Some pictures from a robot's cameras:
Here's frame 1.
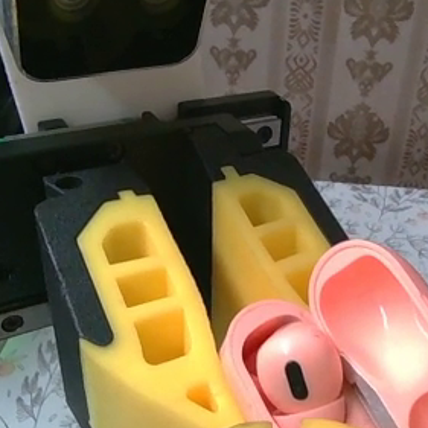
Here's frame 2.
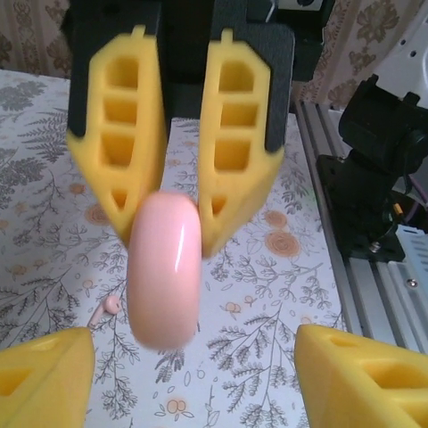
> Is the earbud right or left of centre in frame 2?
Left.
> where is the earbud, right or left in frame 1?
Right.
